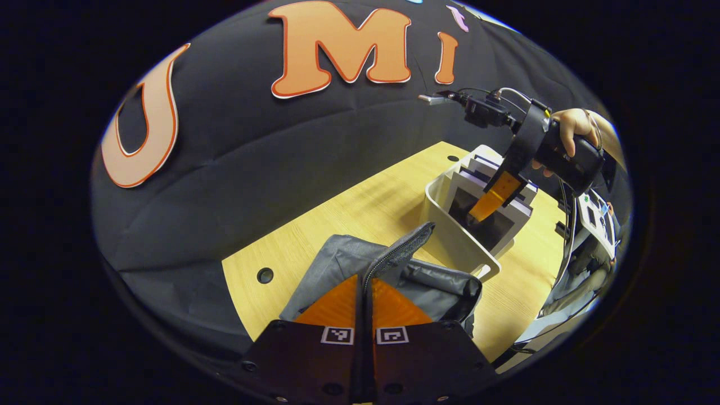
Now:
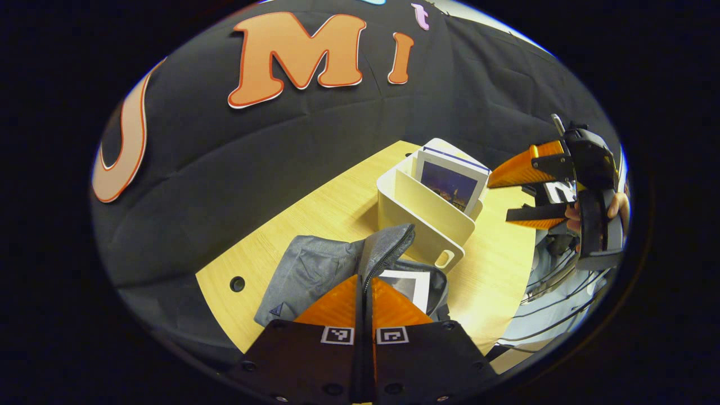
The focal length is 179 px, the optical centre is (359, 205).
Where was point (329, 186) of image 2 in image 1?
[370, 184]
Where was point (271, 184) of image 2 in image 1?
[312, 178]
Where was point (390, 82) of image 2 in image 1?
[437, 82]
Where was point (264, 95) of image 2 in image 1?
[311, 86]
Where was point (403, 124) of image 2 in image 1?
[447, 125]
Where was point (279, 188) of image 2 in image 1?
[320, 183]
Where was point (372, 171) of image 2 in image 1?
[412, 171]
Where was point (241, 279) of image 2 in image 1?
[269, 270]
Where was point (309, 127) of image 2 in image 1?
[355, 123]
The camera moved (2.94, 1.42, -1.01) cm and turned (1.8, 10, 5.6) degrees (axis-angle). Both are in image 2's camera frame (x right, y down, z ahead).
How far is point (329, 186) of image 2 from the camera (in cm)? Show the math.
Same point in image 1: (370, 184)
Lens distortion: small
Without the rotation = (370, 184) rotated by (-1.8, -10, -5.6) degrees = (337, 190)
Parallax in x = 337 - 329 = 8 px, too small to triangulate
Estimated depth ≈ 64.9 cm
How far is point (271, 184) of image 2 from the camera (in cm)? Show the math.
Same point in image 1: (312, 178)
Lens distortion: too large to triangulate
Estimated depth ≈ 46.1 cm
